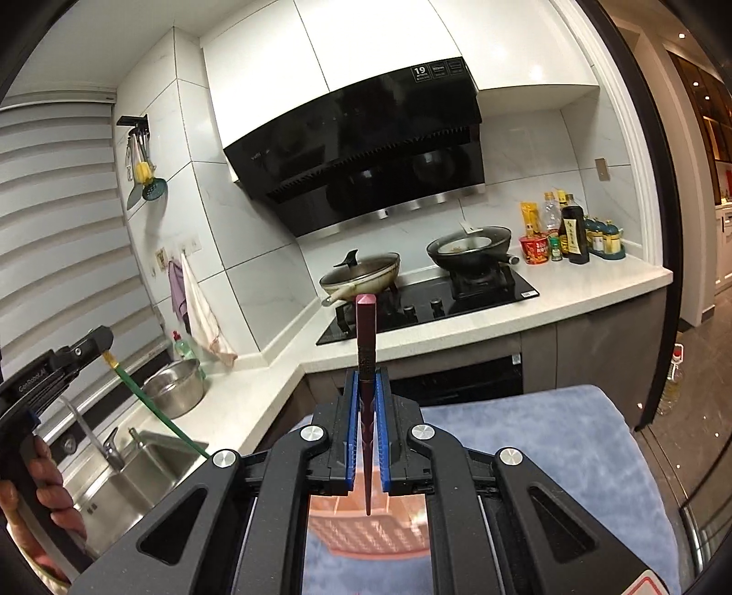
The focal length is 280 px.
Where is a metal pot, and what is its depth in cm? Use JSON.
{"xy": [354, 278], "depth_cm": 98.6}
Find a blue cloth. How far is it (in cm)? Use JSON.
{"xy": [573, 432], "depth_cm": 34.6}
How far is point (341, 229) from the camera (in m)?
1.255
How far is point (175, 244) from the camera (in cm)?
83.1
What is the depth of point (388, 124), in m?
0.789
